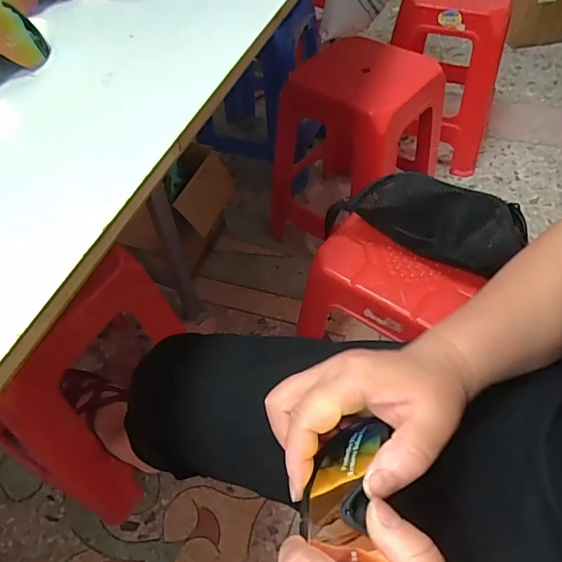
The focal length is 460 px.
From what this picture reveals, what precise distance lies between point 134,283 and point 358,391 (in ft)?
1.73

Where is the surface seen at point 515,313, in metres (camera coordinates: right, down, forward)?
(0.160, 0.022, 0.312)

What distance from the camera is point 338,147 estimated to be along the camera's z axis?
1058mm

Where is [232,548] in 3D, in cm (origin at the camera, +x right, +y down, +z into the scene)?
(-8.8, 49.2, 84.8)

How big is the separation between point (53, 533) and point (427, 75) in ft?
3.85

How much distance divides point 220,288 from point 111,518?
0.57 meters

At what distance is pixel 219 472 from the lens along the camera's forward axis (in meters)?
0.48

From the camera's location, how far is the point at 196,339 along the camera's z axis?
484 millimetres

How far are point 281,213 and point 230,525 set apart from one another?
32.30 inches

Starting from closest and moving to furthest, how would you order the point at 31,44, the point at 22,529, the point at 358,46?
the point at 31,44 < the point at 22,529 < the point at 358,46

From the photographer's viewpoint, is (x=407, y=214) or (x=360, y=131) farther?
(x=360, y=131)

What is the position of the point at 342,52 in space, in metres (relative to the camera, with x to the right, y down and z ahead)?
(0.135, -0.499, 1.001)

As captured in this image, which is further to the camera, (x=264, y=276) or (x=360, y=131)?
(x=264, y=276)

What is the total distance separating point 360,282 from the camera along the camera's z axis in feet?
2.23

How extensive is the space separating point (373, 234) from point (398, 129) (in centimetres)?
37.6

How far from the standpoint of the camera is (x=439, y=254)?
0.66m

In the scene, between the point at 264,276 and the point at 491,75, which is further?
the point at 491,75

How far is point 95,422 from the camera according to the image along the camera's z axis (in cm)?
75.8

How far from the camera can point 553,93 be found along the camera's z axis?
5.672 ft

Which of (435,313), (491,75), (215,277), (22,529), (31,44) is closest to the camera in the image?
(31,44)

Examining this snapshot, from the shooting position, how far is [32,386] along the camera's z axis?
25.36 inches

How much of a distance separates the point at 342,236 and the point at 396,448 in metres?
0.53

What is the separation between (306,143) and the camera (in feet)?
4.07
